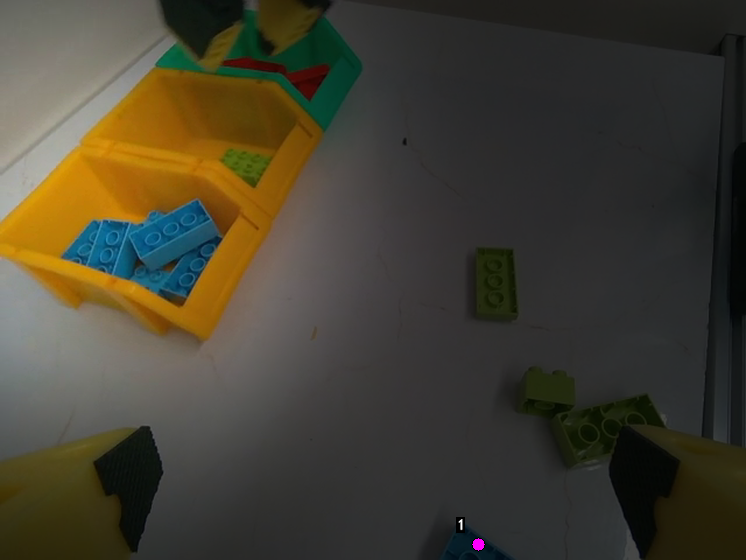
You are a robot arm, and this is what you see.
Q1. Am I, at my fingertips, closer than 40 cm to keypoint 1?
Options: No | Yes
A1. Yes

